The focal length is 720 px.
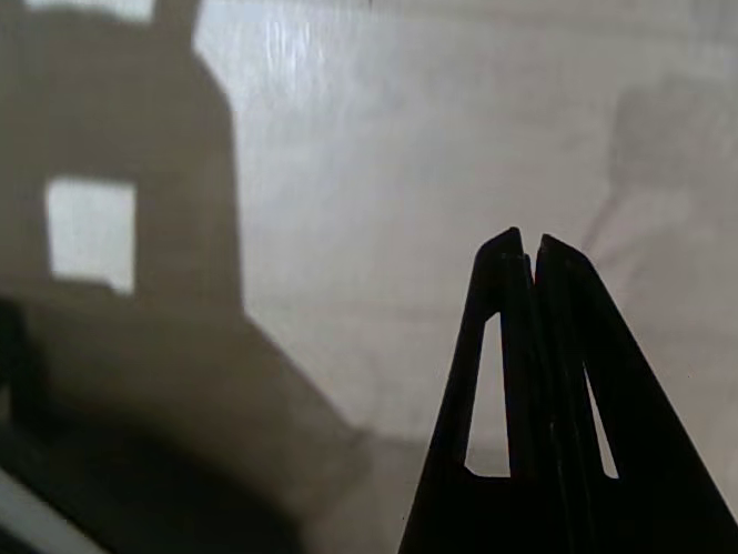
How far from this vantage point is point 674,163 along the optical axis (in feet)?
1.423

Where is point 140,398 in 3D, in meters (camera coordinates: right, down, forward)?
(-0.162, 0.087, 0.543)

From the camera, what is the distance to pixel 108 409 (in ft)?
1.803

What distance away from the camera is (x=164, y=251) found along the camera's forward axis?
50.3 cm

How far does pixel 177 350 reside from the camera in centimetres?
52.7

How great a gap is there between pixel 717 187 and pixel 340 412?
0.304 metres

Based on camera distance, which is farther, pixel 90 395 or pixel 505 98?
pixel 90 395

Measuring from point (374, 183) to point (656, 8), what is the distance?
204 mm

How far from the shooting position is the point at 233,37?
45.1 centimetres

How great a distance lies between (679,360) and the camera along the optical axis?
477 millimetres

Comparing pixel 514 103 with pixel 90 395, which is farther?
pixel 90 395

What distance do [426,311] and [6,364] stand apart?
0.272m

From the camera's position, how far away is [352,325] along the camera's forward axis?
503 mm

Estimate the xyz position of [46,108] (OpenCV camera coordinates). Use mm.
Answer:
(-199, -106, 482)

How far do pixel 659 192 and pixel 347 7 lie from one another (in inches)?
8.89

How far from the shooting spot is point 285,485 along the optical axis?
554 millimetres

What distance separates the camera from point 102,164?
489 mm

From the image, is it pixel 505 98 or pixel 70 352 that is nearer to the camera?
pixel 505 98

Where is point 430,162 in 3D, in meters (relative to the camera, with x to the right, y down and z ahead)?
(0.040, -0.073, 0.458)

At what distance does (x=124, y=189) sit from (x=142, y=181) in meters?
0.013

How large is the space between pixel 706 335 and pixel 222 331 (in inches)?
13.27
